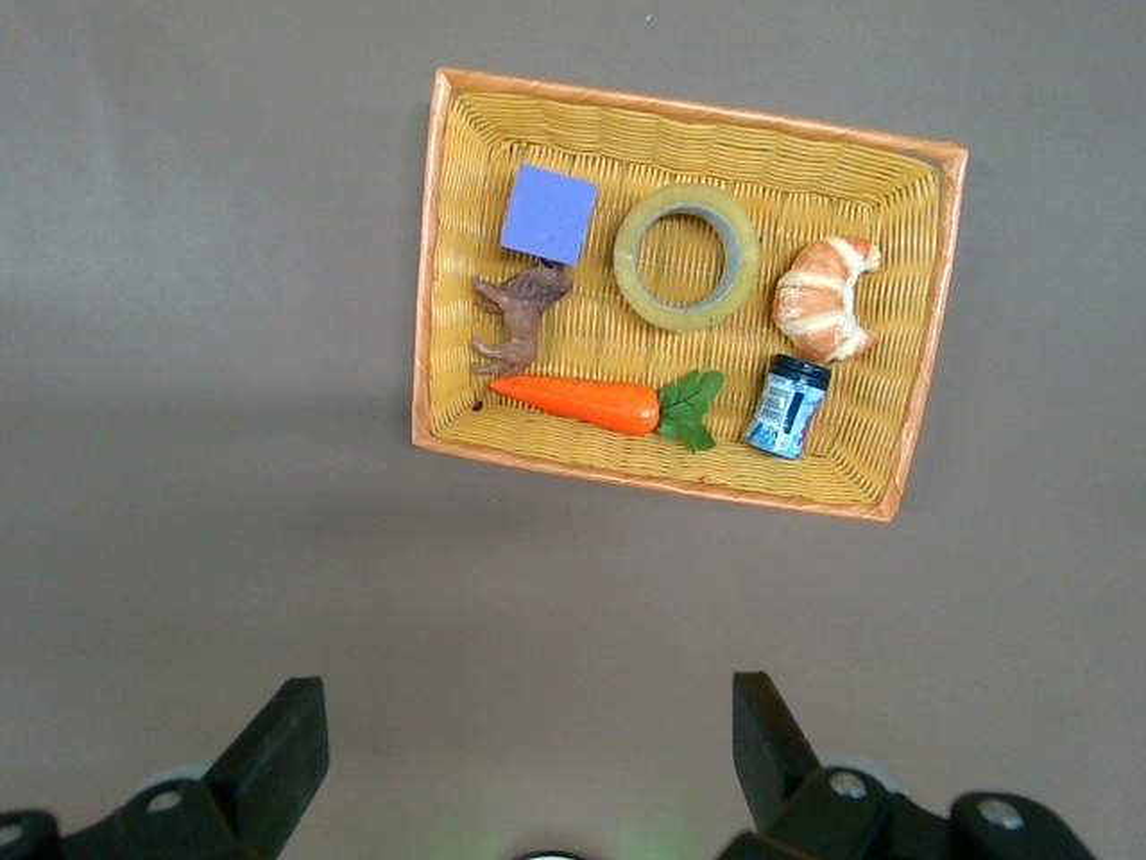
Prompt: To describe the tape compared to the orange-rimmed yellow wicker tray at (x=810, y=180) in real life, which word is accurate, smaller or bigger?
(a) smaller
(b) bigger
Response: a

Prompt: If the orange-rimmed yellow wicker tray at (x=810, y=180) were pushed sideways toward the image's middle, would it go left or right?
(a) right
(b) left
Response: b

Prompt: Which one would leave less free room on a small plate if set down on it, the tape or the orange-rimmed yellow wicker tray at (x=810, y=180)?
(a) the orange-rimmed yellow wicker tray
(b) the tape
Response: a

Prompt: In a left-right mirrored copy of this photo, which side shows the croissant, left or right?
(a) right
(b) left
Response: b

